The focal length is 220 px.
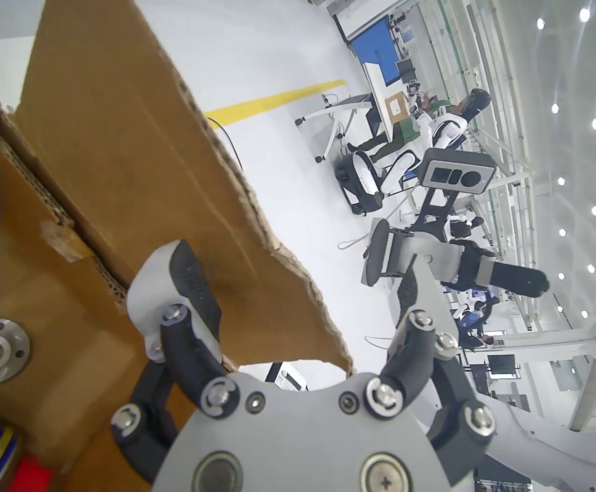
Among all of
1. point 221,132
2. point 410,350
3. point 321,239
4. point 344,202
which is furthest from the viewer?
point 344,202

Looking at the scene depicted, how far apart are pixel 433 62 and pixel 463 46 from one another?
0.693 m

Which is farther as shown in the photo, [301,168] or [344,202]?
[344,202]

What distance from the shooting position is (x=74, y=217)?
0.399 feet

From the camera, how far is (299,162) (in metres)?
2.051

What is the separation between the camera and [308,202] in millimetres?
2003

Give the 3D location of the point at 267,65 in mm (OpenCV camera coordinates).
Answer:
(-339, -1704, 2026)

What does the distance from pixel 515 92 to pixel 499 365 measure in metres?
6.626

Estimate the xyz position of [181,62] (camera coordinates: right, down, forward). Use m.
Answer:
(-0.739, -1.117, 1.277)

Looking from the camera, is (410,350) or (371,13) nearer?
(410,350)

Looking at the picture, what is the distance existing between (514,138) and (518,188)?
1.322 m

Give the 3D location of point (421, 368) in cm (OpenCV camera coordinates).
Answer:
(3.7, 3.8, 6.7)

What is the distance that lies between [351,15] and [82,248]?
20.541ft

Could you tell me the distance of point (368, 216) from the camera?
122.44 inches

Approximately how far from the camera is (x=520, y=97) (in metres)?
4.729

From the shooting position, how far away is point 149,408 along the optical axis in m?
0.068

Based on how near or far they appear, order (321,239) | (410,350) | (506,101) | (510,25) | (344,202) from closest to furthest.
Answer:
1. (410,350)
2. (321,239)
3. (344,202)
4. (510,25)
5. (506,101)

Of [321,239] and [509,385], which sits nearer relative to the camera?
[321,239]

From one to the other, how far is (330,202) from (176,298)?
2325 mm

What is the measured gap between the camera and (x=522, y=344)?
5098 millimetres

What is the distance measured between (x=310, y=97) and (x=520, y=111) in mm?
5821

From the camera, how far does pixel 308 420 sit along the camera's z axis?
0.178 feet

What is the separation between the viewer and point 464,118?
190.0 centimetres
